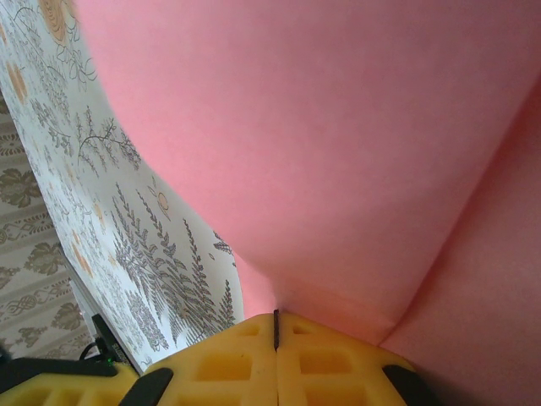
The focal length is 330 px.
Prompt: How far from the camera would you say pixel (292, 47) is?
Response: 60 mm

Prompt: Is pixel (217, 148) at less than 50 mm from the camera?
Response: no

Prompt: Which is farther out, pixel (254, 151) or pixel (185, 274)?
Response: pixel (185, 274)

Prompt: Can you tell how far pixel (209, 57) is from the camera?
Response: 79 mm

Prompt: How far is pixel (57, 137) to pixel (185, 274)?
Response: 184 mm

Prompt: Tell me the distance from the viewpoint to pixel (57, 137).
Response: 249 mm

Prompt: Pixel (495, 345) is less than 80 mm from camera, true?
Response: yes

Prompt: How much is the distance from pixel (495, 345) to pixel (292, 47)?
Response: 60 mm

